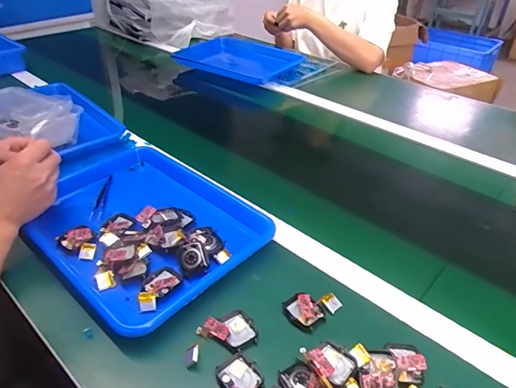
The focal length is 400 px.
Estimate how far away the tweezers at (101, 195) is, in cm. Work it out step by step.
Edges: (111, 174), (93, 221)
Physical size across the view ≈ 8.0 cm
Size in the image = sqrt((111 - 93)^2 + (221 - 174)^2) = 50 px
Depth = focal length * physical size / size in the image = 400 * 8.0 / 50 = 64.0 cm
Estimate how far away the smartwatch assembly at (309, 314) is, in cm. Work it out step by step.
Edges: (291, 322), (332, 293)
Physical size across the view ≈ 6.1 cm
Size in the image = sqrt((332 - 291)^2 + (322 - 293)^2) = 50 px
Depth = focal length * physical size / size in the image = 400 * 6.1 / 50 = 48.8 cm
